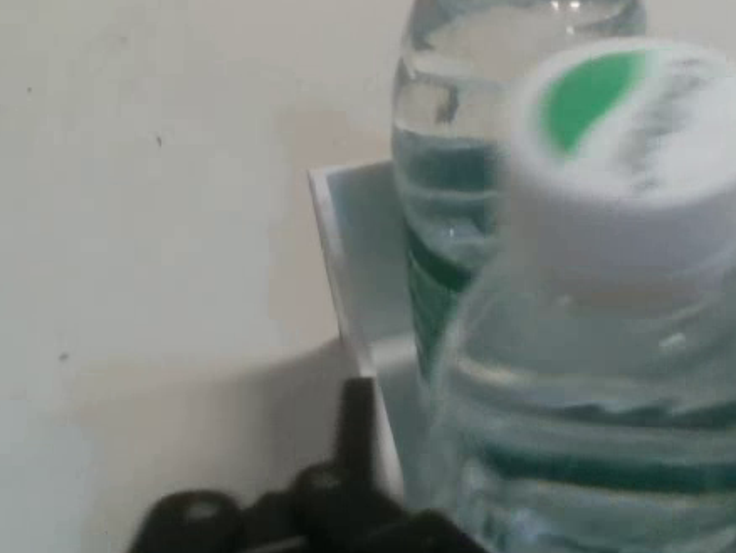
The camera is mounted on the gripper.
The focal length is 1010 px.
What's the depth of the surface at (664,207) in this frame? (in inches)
4.9 in
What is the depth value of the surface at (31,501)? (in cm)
30.4 cm
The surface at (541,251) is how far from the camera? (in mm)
136 mm
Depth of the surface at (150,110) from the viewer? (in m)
0.420 m
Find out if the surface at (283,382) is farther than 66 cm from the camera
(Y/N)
N
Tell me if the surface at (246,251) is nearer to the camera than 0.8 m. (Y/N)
Y
